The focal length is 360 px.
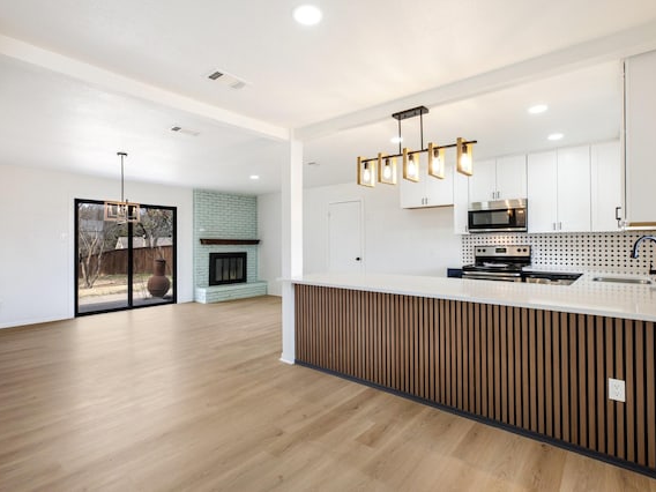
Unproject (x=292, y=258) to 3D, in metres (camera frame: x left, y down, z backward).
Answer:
(0.38, 0.13, -3.82)

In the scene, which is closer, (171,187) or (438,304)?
(438,304)

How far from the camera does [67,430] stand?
2.43 metres

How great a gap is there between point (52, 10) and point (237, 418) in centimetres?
267

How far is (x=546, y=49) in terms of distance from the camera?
2252mm

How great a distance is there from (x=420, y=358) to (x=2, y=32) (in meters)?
3.42

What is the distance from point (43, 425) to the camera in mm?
2500

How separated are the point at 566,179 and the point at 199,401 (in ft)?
15.5

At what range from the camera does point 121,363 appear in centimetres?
377

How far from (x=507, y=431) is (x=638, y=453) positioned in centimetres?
66

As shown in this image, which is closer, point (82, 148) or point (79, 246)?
point (82, 148)

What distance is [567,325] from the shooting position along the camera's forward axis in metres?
2.15

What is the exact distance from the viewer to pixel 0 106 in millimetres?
3085

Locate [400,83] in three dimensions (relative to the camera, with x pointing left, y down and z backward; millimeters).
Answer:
(-550, -1237, -2725)

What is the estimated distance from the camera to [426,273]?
5.94 metres

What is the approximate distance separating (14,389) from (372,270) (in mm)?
5145

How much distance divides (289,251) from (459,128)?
219cm

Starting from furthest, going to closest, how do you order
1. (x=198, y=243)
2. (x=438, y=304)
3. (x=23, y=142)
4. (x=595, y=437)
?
(x=198, y=243) > (x=23, y=142) > (x=438, y=304) > (x=595, y=437)

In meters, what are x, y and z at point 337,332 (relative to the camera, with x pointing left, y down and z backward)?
(-0.09, 0.81, -3.36)

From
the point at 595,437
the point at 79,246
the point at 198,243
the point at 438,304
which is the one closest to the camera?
the point at 595,437

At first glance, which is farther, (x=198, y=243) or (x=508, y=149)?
(x=198, y=243)

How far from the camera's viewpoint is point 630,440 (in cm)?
196

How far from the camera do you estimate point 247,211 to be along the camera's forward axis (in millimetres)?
8833
